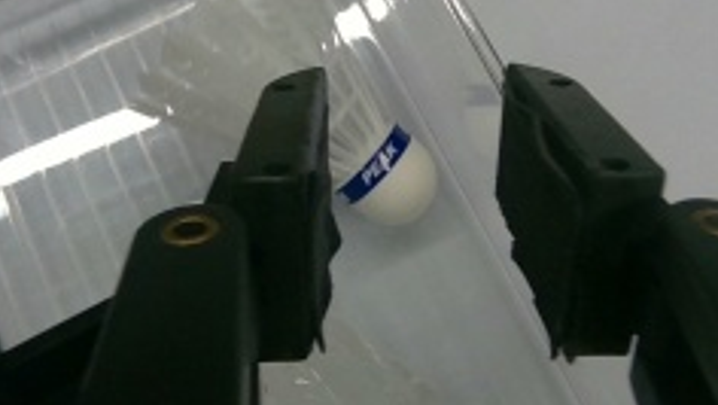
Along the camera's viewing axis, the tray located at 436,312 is 7.8 inches out.
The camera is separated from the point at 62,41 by 8.2 inches.
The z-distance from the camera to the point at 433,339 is 7.7 inches.
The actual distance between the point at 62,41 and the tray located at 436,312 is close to 5.7 inches.
